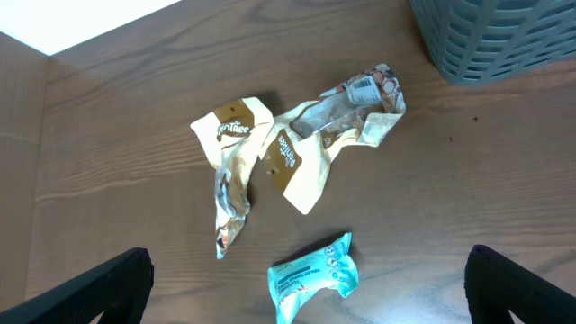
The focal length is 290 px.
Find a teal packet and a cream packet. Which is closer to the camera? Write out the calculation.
Teal packet: pixel (325, 269), depth ~ 33.9 cm
Cream packet: pixel (351, 118), depth ~ 37.4 cm
Depths: 33.9 < 37.4
Closer to the camera: teal packet
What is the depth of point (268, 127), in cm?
41.5
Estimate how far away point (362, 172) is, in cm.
39.4
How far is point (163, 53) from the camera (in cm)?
56.4
